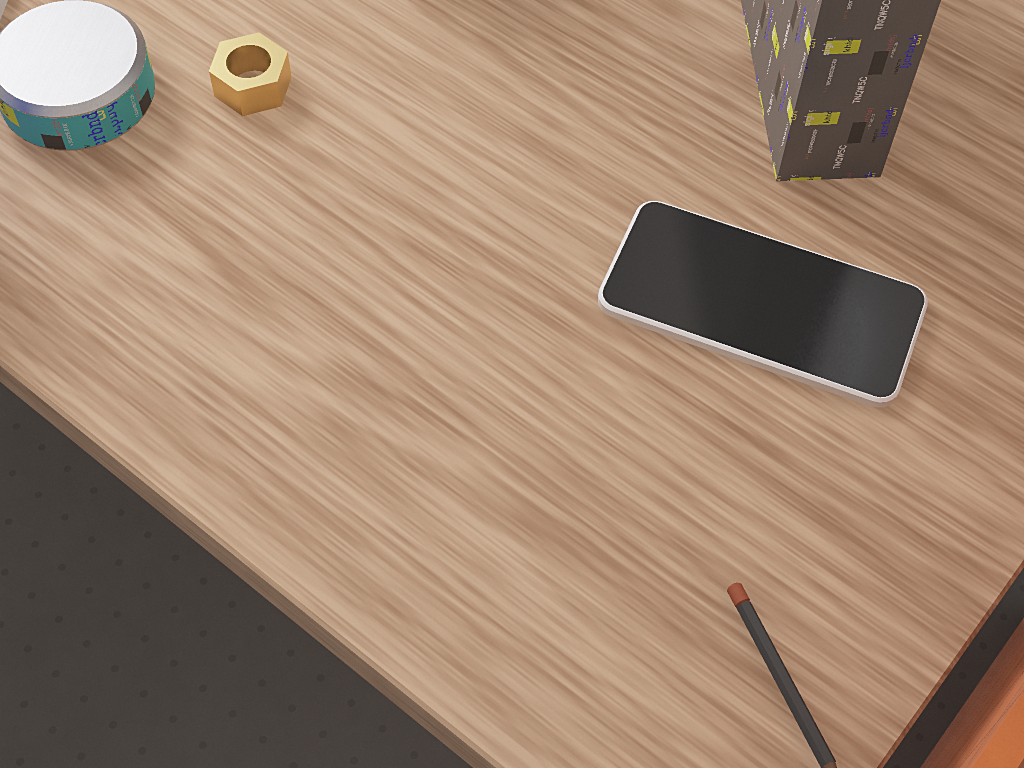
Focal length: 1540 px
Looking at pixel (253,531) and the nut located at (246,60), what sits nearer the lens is pixel (253,531).
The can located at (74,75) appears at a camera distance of 0.815 m.
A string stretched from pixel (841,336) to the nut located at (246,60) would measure 0.361 m.
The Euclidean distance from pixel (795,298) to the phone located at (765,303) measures 0.016 m.
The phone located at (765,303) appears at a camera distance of 0.777 m.
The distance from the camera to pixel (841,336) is 0.767 m.
